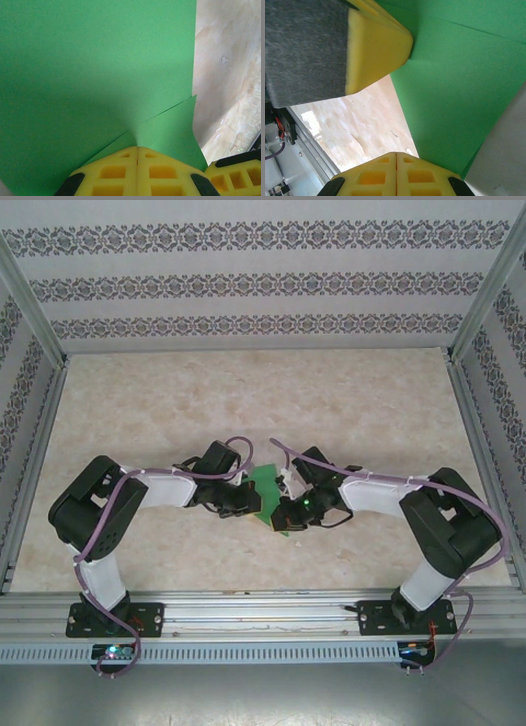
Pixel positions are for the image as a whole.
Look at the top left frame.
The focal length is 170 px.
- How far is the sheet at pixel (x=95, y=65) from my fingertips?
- The sheet at pixel (x=95, y=65) lies roughly 2.2 in from the fingertips.
